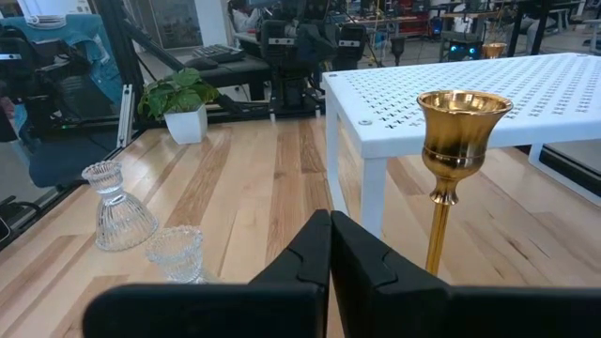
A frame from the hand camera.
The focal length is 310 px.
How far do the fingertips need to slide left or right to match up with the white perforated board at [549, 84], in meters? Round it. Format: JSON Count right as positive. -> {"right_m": 0.21}
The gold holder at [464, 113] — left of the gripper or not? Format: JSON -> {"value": false}
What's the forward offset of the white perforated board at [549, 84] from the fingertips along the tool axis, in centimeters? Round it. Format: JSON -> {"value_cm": 18}
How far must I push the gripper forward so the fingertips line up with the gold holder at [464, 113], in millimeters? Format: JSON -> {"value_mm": 17}
